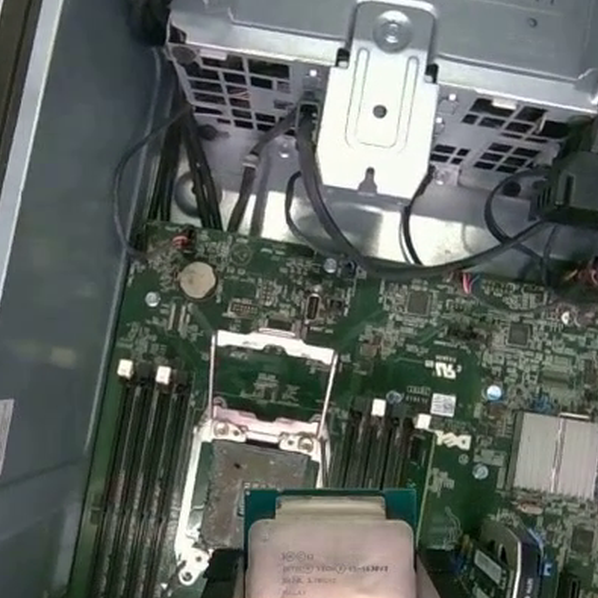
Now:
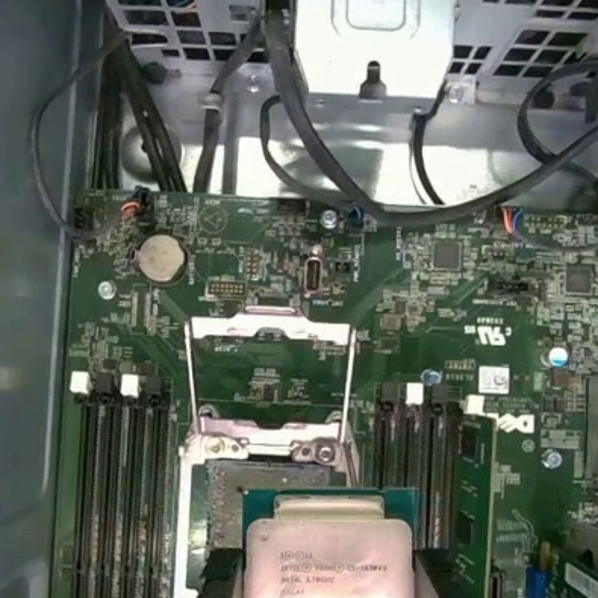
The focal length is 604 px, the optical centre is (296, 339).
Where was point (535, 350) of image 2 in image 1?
[478, 385]
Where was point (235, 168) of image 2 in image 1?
[262, 214]
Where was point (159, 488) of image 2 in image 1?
[174, 457]
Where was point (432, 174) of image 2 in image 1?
[415, 240]
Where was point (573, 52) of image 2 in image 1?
[531, 161]
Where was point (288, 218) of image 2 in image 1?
[298, 260]
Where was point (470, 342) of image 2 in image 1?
[428, 373]
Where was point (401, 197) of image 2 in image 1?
[390, 254]
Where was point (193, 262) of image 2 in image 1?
[221, 285]
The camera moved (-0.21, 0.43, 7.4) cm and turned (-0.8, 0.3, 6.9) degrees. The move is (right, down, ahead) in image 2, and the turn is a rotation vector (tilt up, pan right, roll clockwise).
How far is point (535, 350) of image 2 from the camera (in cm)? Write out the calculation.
Match in image 1: (478, 385)
Lens distortion: small
With the camera's turn undone = (478, 385) rotated by (0.8, -0.3, -6.9) degrees = (478, 355)
Parallax in x = 478 − 535 = -57 px
Pixels from centre = 478 − 296 = 182 px
Depth = (focal length × move right − pixels from centre × move ahead) / parallax = (604 × (-0.21) − 182 × 7.4) / (-57) = (-126.84 − 1346.8) / (-57) = -1473.64 / (-57) = 25.9 cm
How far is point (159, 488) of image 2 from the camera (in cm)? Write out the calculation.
Match in image 1: (174, 457)
Lens distortion: small
With the camera's turn undone = (174, 457) rotated by (0.8, -0.3, -6.9) degrees = (186, 462)
Parallax in x = 186 − 159 = 27 px
Pixels from centre = 186 − 296 = -110 px
Depth = (focal length × move right − pixels from centre × move ahead) / parallax = (604 × (-0.21) − (-110) × 7.4) / 27 = (-126.84 − (-814)) / 27 = 687.16 / 27 = 25.5 cm
